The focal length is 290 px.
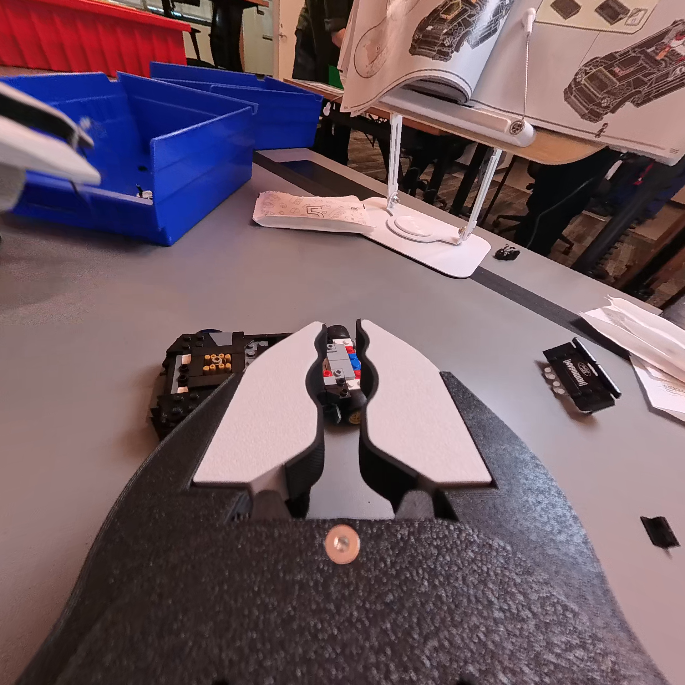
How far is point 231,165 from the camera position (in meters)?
0.407

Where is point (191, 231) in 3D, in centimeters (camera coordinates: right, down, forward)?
(-18.2, -13.5, 34.7)

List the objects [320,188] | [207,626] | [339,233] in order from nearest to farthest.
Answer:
[207,626]
[339,233]
[320,188]

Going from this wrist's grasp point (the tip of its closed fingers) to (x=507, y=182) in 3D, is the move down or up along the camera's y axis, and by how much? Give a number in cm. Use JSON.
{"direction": "up", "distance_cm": 215.0}

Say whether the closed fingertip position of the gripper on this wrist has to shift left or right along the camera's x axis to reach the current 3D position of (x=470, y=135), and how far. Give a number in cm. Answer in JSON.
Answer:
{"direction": "right", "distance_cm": 13.7}

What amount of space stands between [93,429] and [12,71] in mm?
721

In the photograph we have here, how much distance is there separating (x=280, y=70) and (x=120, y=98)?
5949mm

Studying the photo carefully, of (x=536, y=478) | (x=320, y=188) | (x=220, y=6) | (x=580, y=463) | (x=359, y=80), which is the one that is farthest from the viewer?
(x=220, y=6)

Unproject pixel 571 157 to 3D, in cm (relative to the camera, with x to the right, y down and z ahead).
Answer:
(21.3, -17.2, 26.7)

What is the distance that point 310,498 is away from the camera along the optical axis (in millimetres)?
164

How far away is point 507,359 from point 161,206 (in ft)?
1.201

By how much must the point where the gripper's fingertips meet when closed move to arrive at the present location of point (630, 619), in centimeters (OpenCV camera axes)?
(15.0, 15.2, 0.5)

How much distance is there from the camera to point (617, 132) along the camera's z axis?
0.780 feet

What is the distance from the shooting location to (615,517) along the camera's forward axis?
0.613 feet

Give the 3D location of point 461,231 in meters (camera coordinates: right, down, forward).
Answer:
(0.176, -0.164, 0.425)

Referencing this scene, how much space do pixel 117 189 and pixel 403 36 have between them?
383 mm

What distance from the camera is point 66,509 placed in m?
0.142

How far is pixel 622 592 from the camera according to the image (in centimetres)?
15.7

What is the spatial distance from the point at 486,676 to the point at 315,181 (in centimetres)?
62.1

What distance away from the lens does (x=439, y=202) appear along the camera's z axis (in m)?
2.635

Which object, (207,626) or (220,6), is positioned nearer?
(207,626)

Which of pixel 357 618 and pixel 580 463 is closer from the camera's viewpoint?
pixel 357 618

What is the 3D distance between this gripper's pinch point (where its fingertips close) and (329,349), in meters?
0.070

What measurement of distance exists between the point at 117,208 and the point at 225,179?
6.63 inches

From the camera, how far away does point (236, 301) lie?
27.1cm

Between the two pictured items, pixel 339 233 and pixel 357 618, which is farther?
pixel 339 233

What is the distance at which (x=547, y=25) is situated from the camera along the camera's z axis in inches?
9.87
